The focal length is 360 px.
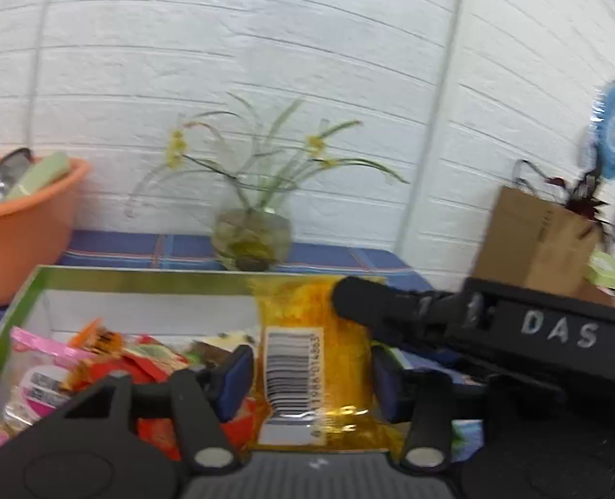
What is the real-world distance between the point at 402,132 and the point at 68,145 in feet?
1.780

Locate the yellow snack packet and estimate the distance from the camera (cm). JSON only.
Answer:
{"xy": [315, 360], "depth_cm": 13.5}

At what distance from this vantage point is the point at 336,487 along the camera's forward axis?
5.1cm

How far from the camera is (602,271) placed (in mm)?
661

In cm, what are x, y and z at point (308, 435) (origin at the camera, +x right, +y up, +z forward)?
(0.0, -6.8, 12.0)

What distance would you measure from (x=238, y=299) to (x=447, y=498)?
0.286 m

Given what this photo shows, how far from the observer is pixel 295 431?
12.1 cm

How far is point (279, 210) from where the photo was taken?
467mm

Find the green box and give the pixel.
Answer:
[0,333]

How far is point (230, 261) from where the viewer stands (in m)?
0.461

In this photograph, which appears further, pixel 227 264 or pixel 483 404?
pixel 227 264

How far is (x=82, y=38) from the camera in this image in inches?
15.05

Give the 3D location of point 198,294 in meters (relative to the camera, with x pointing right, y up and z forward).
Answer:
(-0.096, -0.038, 0.304)

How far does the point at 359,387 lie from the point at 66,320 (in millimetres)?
279

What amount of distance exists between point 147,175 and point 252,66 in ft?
0.738

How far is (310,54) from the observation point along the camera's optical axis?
49.1 centimetres

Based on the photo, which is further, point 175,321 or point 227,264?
point 227,264

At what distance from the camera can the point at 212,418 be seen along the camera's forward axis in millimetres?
73

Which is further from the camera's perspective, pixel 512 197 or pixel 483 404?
pixel 512 197
